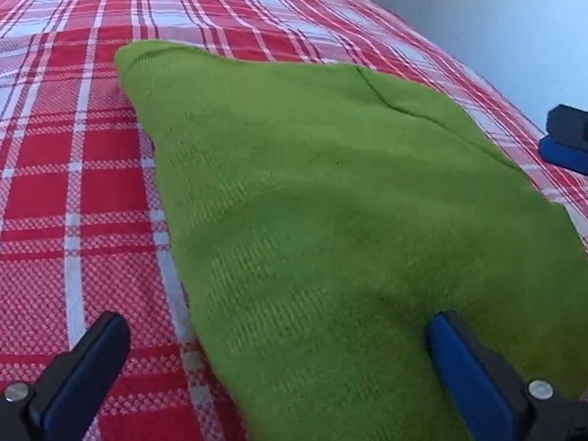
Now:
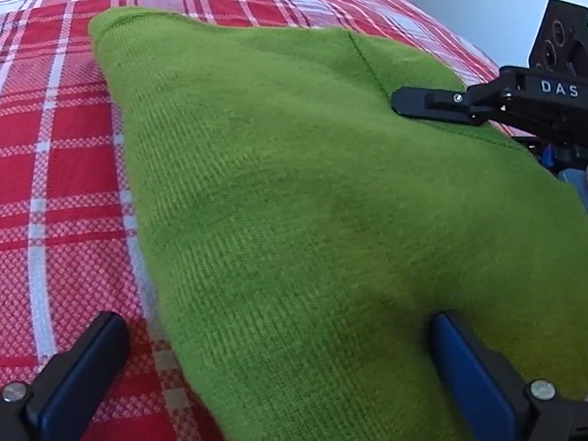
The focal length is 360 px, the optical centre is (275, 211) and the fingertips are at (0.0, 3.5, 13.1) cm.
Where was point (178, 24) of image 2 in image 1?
[200, 58]
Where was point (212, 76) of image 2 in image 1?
[233, 107]
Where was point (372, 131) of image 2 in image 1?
[375, 154]
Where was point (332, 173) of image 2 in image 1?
[339, 191]
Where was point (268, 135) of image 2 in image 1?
[284, 160]
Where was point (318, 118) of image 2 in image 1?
[328, 144]
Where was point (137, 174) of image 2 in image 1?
[171, 197]
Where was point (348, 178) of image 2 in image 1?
[353, 195]
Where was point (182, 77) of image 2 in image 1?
[207, 109]
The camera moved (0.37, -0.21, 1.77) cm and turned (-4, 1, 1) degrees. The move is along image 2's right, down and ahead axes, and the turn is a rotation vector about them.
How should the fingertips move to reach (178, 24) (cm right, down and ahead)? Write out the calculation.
Match in image 1: (200, 58)
Lens distortion: too large to triangulate
Estimated depth ≈ 18.1 cm
Right of the camera ≈ -5.6 cm
Down from the camera ≈ -10.7 cm
From the fingertips = (right, down, depth) - fingertips = (-5.6, -10.7, 18.1) - (0.0, 3.5, 13.1) = (-5.6, -14.2, 5.0) cm
Between the fingers? no
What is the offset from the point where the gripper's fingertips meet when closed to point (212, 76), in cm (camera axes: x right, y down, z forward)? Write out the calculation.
Match in image 1: (233, 107)
Lens distortion: too large to triangulate
Estimated depth ≈ 13.3 cm
Right of the camera ≈ -2.5 cm
Down from the camera ≈ -5.3 cm
From the fingertips = (right, down, depth) - fingertips = (-2.5, -5.3, 13.3) - (0.0, 3.5, 13.1) = (-2.5, -8.8, 0.2) cm
Between the fingers? no
